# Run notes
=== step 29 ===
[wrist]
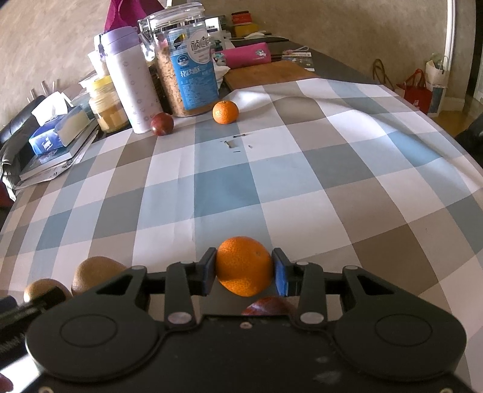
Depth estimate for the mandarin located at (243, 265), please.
The mandarin located at (243, 265) sits about 11.6 cm away.
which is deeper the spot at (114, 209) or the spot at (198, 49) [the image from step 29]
That's the spot at (198, 49).
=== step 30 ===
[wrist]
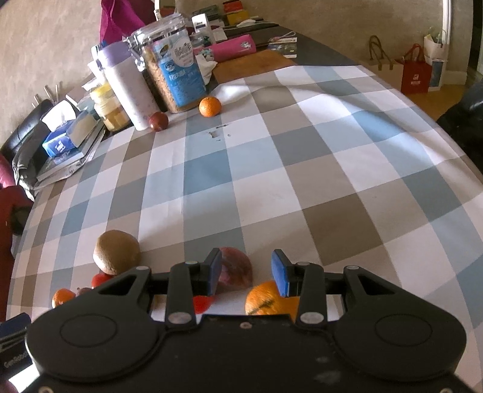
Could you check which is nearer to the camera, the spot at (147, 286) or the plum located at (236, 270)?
I'd say the spot at (147, 286).
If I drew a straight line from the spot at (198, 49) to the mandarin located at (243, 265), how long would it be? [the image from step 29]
30.9 cm
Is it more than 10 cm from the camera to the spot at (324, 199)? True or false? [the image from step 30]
true
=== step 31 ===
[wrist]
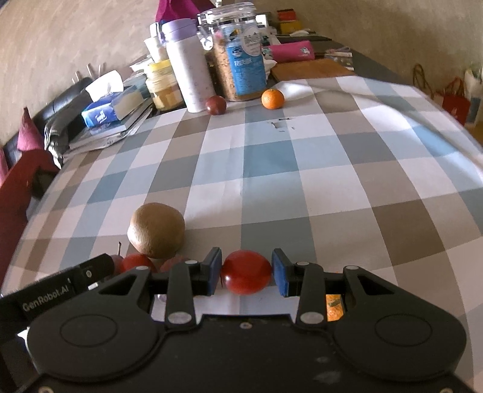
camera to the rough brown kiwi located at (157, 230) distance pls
I'd estimate 17.6 cm.
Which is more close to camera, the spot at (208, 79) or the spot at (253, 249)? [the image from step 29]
The spot at (253, 249) is closer.
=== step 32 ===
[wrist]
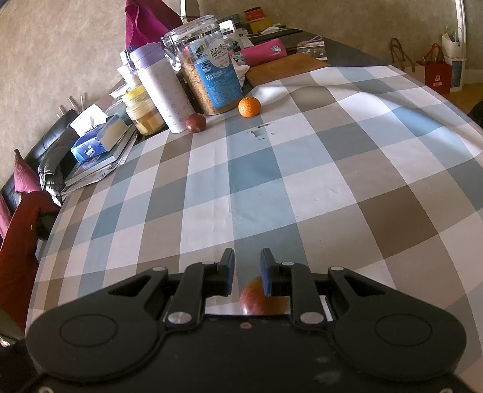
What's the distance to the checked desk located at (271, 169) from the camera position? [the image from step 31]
25.3 cm, roughly.
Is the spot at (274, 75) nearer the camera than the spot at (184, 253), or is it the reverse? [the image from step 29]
The nearer one is the spot at (184, 253).
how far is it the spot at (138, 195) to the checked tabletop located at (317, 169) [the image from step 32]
It comes to 26.7 cm.
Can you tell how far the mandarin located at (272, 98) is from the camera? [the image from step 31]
Approximately 33.9 cm.
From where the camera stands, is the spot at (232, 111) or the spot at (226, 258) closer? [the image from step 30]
The spot at (226, 258) is closer.
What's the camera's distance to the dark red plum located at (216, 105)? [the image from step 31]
35.9 cm.
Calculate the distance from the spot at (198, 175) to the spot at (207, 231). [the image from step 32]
roughly 10.1 cm
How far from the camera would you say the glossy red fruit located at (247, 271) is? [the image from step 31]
About 12.4 cm from the camera.
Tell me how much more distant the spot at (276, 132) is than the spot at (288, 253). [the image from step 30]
The spot at (276, 132) is farther by 10.4 cm.
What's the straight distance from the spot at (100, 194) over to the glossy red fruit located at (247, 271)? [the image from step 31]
Just about 28.9 cm.
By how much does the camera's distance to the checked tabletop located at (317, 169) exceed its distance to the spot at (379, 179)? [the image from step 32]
Depth difference is 3.8 cm.
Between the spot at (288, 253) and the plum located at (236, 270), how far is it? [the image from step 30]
It comes to 5.3 cm.
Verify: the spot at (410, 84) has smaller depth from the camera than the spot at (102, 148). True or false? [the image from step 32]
true
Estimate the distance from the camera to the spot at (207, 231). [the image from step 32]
23.8 cm or so.
